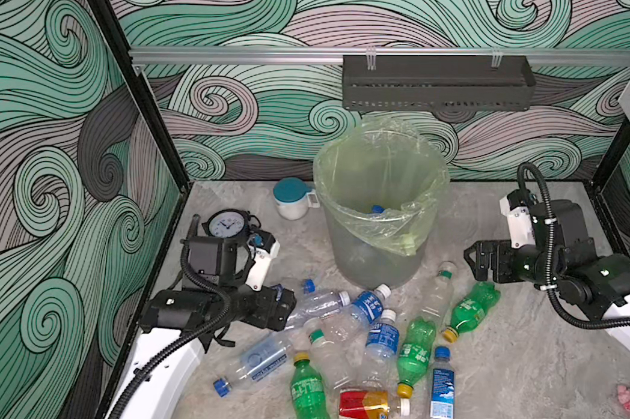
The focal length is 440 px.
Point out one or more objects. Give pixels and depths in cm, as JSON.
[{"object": "green bottle yellow cap", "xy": [414, 353], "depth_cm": 85.1}, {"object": "Pocari Sweat bottle", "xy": [383, 341], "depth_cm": 87.3}, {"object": "green Sprite bottle yellow cap", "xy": [308, 389], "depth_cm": 80.8}, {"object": "teal lid white jar", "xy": [293, 197], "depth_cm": 110.3}, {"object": "clear bottle green band", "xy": [334, 367], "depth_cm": 89.2}]
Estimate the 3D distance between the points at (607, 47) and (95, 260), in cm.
118.3
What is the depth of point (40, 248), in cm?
74.9
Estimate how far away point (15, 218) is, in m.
0.70
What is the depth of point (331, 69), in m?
1.01
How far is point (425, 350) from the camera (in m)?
0.87
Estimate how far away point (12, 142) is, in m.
0.69
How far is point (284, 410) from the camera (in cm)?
83.9
